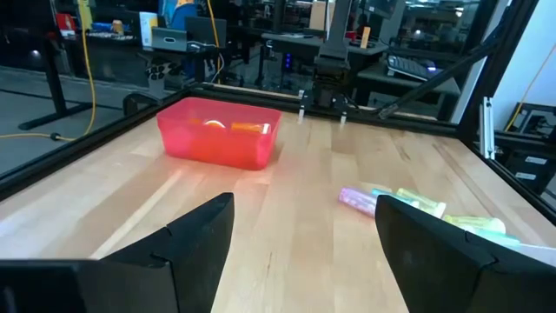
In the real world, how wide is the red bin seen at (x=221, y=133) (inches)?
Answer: 7.0 in, roughly.
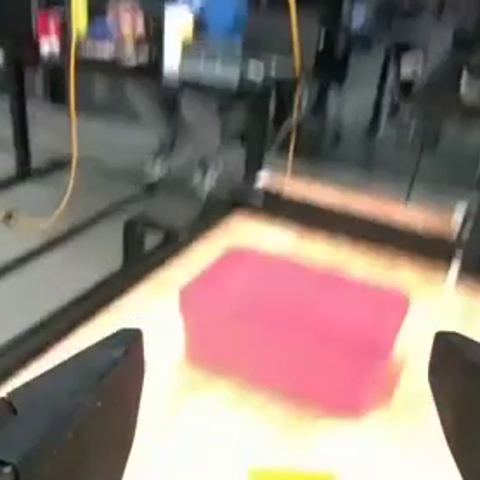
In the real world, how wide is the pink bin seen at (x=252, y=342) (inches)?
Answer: 7.1 in, roughly.
